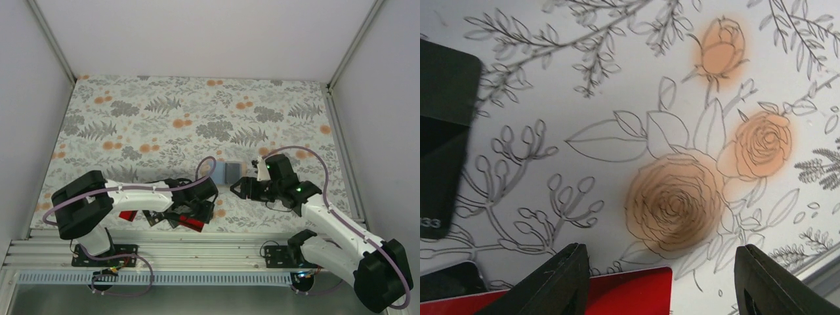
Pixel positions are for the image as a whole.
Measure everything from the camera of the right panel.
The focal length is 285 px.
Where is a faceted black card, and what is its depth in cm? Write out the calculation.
Pixel: (420, 138)
Edges: (430, 42), (430, 238)
Size in the image = 238 - 42 = 196 px
Actual size ≈ 5.4 cm
Depth = focal length × actual size / size in the image = 285 × 5.4 / 196 = 7.9 cm
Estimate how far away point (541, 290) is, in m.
0.062
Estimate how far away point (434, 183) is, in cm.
7.9
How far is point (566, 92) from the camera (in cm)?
8.4
